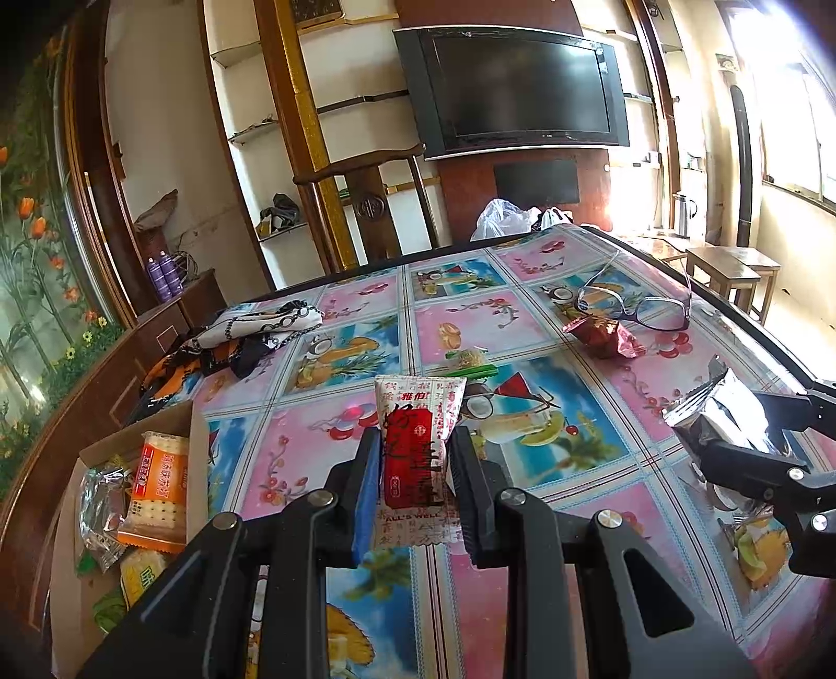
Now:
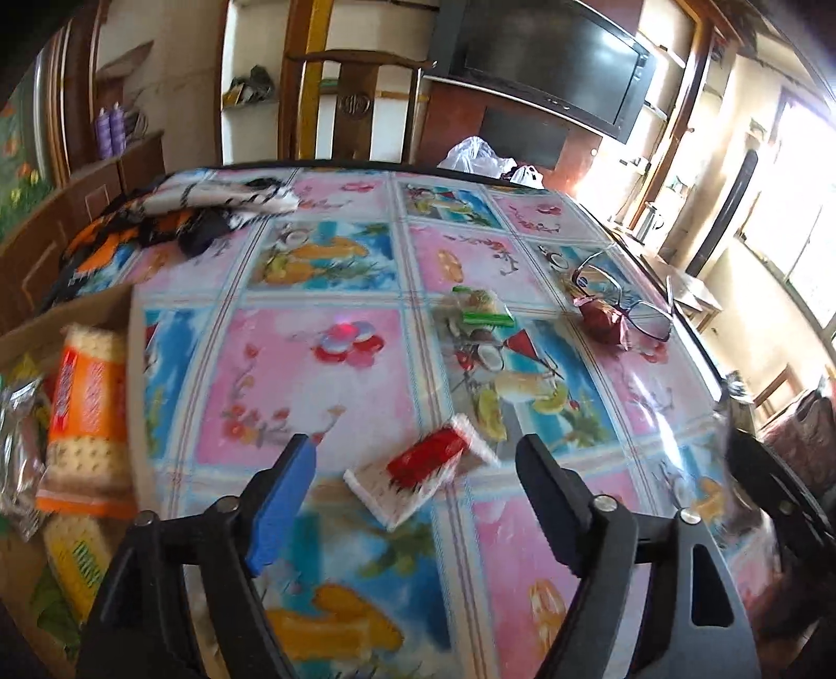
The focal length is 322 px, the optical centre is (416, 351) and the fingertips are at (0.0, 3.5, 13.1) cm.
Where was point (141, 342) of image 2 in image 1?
[205, 443]
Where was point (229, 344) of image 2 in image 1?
[268, 438]
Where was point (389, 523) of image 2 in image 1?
[372, 555]
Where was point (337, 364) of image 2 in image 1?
[345, 440]
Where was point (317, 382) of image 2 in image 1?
[330, 455]
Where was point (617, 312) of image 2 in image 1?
[614, 321]
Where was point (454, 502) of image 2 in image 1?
[432, 540]
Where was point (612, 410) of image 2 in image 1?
[620, 423]
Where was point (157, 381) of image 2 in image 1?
[217, 469]
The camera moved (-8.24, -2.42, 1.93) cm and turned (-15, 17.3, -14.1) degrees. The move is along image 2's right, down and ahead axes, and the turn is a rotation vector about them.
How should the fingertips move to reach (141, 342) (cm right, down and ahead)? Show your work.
Same point in image 1: (205, 443)
Lens distortion: large, but it has little effect on this depth
With the camera's turn undone = (205, 443) rotated by (15, -17.3, 14.1) degrees = (22, 288)
Disparity in x = 22 - 141 = -119 px
Pixels from centre = 22 - 416 = -394 px
Depth = (focal length * move right - pixels from centre * move ahead) / disparity = (322 * (-8.24) - (-394) * 1.93) / (-119) = (-2653.28 - (-760.42)) / (-119) = -1892.86 / (-119) = 15.9 cm
Right of the camera ~ -18.6 cm
Down from the camera ~ -0.6 cm
Offset = (right, down, depth) - fingertips = (-18.6, -0.6, 15.9) - (0.0, 3.5, 13.1) = (-18.6, -4.1, 2.8) cm
Is that point where the fingertips would close? no
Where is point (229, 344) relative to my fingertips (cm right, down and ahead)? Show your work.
Same point in image 1: (268, 438)
Lens distortion: large, but it has little effect on this depth
With the camera's turn undone = (268, 438) rotated by (15, -17.3, 14.1) degrees = (122, 302)
Disparity in x = 122 - 229 = -107 px
Pixels from centre = 122 - 416 = -294 px
Depth = (focal length * move right - pixels from centre * move ahead) / disparity = (322 * (-8.24) - (-294) * 1.93) / (-107) = (-2653.28 - (-567.42)) / (-107) = -2085.86 / (-107) = 19.5 cm
Right of the camera ~ -12.9 cm
Down from the camera ~ -0.5 cm
Offset = (right, down, depth) - fingertips = (-12.9, -0.5, 19.5) - (0.0, 3.5, 13.1) = (-12.9, -4.0, 6.4) cm
Is that point where the fingertips would close? no
